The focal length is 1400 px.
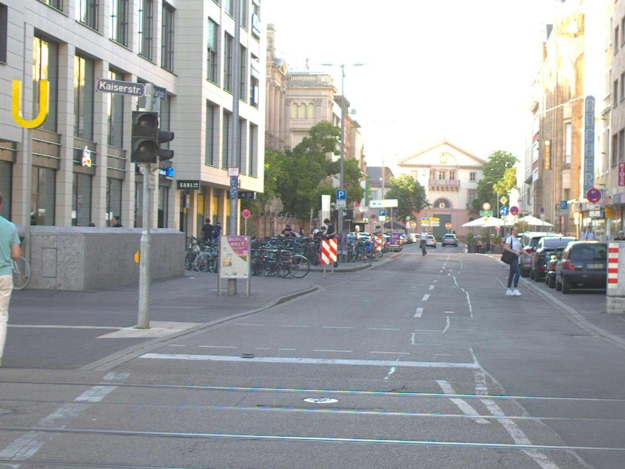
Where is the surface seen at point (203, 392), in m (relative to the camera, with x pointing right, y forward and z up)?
(-1.08, 13.84, -1.55)

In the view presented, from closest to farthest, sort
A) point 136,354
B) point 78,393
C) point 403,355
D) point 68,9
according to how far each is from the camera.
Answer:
point 78,393, point 136,354, point 403,355, point 68,9

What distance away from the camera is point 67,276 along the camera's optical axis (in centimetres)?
2969

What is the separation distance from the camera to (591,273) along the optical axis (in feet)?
122

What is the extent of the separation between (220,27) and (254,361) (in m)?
56.7

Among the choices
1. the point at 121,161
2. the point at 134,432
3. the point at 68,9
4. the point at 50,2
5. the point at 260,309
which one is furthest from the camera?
the point at 121,161

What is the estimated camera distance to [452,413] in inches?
503

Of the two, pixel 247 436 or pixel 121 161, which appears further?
pixel 121 161

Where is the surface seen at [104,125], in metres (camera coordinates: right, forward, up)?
(-8.48, 57.00, 4.39)

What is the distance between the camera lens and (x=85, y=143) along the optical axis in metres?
52.5

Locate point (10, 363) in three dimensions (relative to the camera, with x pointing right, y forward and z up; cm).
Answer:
(-314, 1459, -133)

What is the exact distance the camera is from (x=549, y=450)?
10635 millimetres

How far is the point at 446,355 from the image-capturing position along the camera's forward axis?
1841 centimetres

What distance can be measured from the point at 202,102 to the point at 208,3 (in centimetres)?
503

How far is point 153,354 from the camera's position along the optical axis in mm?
17098

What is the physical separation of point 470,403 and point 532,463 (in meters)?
3.58

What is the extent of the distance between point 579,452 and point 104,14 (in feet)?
160

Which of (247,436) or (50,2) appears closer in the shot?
(247,436)

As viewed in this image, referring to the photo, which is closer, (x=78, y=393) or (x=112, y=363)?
(x=78, y=393)

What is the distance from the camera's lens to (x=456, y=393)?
46.0ft

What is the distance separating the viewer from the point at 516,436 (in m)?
11.4

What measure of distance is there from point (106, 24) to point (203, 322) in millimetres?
35948

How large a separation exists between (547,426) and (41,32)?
123 ft
